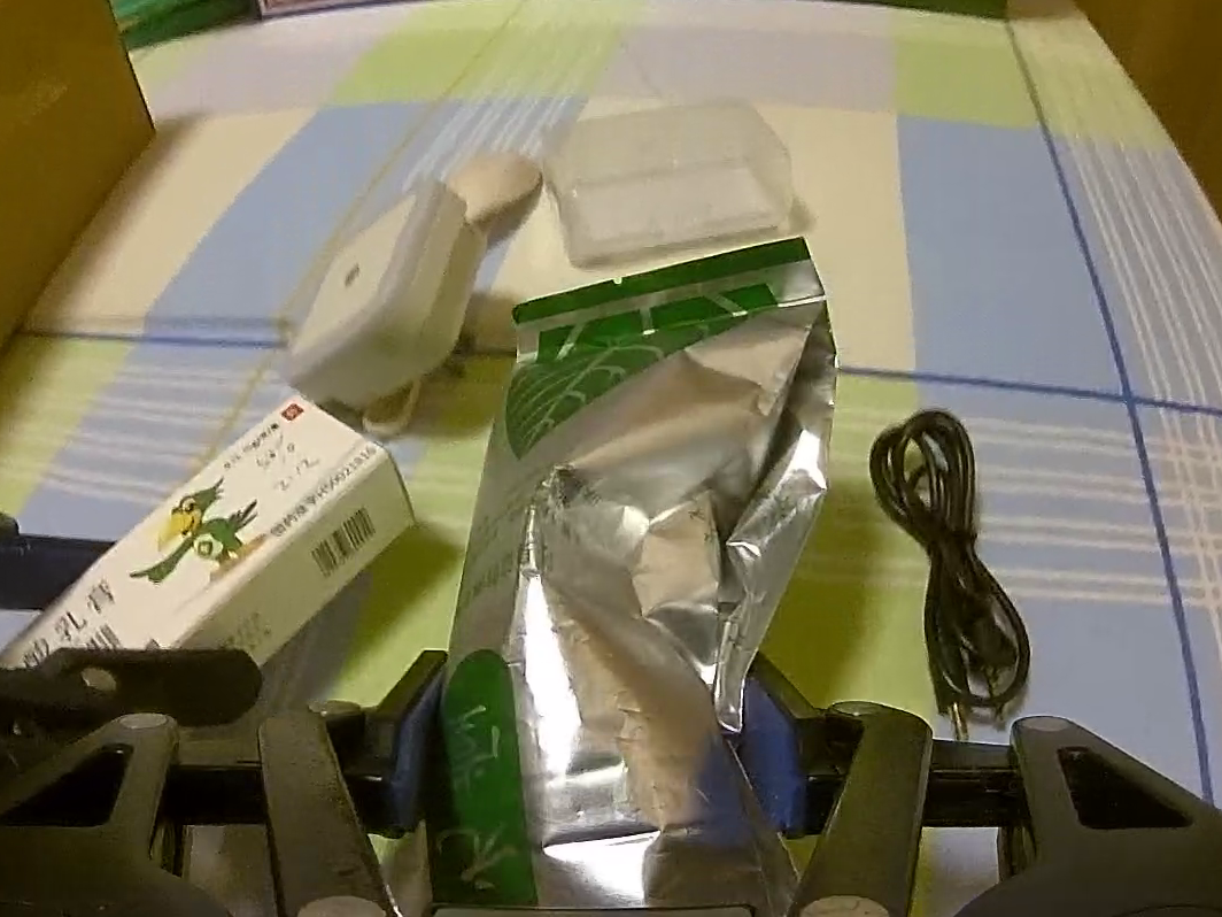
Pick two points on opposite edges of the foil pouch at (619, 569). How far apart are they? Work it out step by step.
True span ≈ 5.0 cm
Edges: (466, 557), (785, 584)
Apparent span = √((785 - 466)² + (584 - 557)²) = 320 px
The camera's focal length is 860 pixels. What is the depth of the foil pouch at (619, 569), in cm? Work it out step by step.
Distance = focal length · true span / apparent span = 860 · 5.0 / 320 = 13.4 cm
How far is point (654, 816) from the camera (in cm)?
10.0
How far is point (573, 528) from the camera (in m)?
0.13
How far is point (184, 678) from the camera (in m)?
0.16
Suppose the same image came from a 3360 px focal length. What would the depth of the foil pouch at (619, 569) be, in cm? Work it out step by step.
Distance = focal length · true span / apparent span = 3360 · 5.0 / 320 = 52.5 cm
